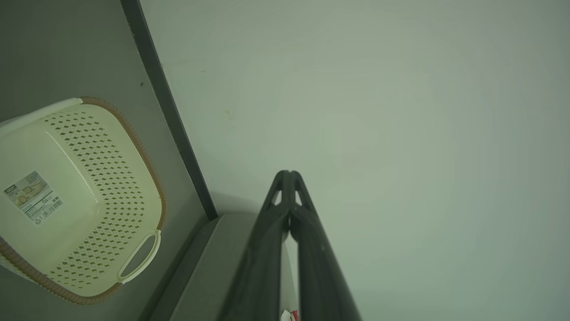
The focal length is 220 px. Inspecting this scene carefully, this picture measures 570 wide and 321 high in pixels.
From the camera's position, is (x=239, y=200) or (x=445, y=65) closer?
(x=445, y=65)

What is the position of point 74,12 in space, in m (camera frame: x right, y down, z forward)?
(-0.448, -0.335, 0.419)

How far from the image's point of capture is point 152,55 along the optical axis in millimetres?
556

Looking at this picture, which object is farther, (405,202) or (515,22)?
(405,202)

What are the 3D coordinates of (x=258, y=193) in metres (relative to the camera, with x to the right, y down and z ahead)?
(-0.098, 0.080, 0.756)

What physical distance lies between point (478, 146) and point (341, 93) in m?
0.381

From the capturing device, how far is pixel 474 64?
45.3 centimetres

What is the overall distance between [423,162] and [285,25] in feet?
1.661

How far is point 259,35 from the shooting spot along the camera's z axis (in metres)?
0.521

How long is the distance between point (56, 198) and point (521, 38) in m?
0.978

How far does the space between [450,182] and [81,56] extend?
96.0cm

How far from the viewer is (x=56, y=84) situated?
1.287 ft

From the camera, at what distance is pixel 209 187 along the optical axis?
2.520ft

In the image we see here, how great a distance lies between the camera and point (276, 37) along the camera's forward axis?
1.702ft

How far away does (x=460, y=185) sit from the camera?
1.976ft

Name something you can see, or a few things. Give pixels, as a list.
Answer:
- basket (147, 196)

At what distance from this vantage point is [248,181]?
2.422 ft

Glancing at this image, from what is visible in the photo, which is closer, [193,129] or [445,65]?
[445,65]
